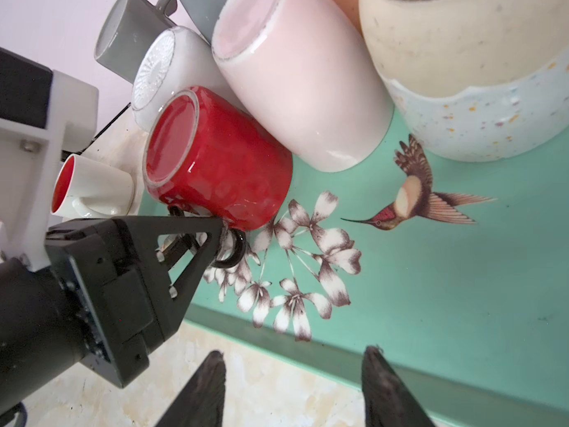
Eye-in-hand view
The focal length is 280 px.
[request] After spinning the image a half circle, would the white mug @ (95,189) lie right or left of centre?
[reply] right
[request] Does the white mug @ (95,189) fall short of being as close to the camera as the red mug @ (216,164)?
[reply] yes
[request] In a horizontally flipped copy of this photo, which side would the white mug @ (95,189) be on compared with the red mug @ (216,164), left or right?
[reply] right
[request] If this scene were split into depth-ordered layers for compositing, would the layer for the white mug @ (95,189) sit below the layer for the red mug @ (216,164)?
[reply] yes
